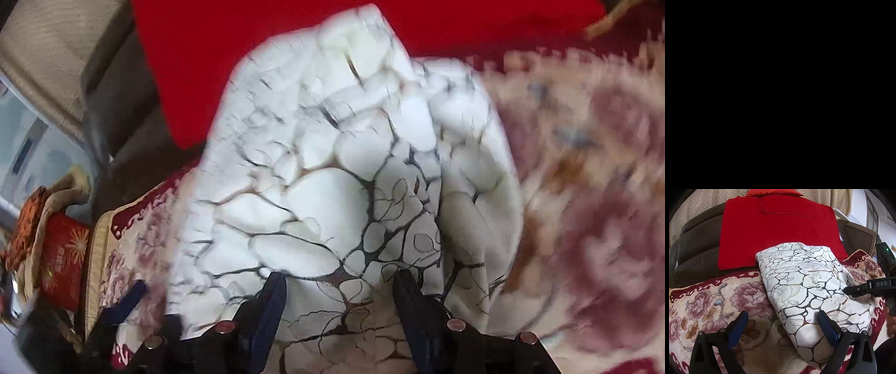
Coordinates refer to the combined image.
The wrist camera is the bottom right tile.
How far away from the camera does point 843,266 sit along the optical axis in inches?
16.86

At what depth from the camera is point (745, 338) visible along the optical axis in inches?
5.37

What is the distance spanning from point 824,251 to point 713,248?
1.700ft

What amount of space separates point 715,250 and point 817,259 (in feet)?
1.515

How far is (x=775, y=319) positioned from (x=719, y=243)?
43.6 centimetres

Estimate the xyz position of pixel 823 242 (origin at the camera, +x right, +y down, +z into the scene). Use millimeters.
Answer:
(268, -287, 472)

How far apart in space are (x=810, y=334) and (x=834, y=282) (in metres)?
0.112

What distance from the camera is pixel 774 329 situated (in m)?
0.162

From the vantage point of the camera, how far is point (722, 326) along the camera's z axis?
0.142 meters

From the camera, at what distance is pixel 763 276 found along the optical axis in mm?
226

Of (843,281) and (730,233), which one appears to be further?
(730,233)

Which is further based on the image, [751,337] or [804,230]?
[804,230]

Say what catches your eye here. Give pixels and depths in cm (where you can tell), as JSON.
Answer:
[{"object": "folded white garment", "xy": [805, 285], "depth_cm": 14.7}, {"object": "floral blanket", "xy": [711, 303], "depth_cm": 19.7}, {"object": "beige dotted curtain", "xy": [697, 207]}, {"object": "red cloth", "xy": [779, 231], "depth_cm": 39.9}]

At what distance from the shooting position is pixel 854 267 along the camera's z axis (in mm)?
476

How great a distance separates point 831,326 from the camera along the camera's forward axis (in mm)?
72

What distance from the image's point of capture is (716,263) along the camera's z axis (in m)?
0.324

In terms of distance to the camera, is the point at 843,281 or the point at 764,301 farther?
the point at 764,301

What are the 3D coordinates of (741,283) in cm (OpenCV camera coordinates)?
(-12.8, -0.9, 25.7)
